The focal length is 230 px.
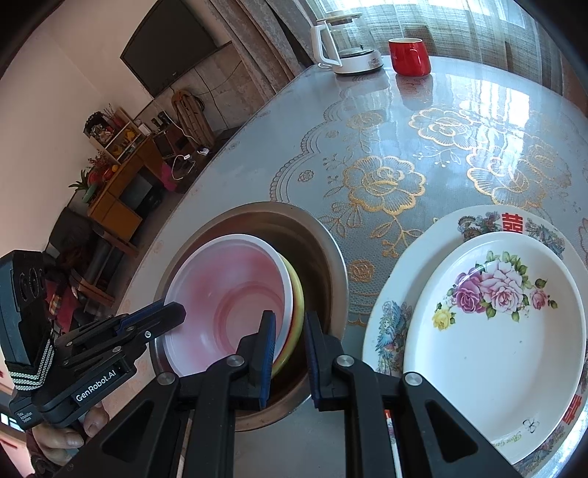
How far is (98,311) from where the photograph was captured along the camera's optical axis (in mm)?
1997

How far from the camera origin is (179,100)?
51.27 inches

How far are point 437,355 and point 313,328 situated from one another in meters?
0.082

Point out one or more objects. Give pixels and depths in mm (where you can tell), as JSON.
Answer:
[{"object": "larger phoenix-patterned plate", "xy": [390, 324], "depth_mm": 113}, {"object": "lace-patterned table", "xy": [368, 154]}, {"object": "red mug", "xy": [410, 57]}, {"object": "glass kettle", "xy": [347, 44]}, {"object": "small rose plate", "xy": [496, 342]}]

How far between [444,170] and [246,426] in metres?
0.275

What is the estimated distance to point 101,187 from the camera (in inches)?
73.74

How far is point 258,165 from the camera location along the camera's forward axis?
31.7cm

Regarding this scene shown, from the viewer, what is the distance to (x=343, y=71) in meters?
0.382

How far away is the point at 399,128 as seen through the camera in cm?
23.9

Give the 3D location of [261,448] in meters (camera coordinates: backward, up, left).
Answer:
(-0.130, -0.149, 0.022)

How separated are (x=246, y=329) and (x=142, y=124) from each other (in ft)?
9.429

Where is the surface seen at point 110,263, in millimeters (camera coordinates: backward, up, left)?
(-2083, -65, 2138)

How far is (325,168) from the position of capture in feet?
0.826

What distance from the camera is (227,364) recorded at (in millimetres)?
76

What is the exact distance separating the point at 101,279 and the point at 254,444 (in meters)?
2.903

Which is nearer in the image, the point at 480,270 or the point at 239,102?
the point at 480,270

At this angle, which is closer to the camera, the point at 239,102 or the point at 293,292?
the point at 293,292
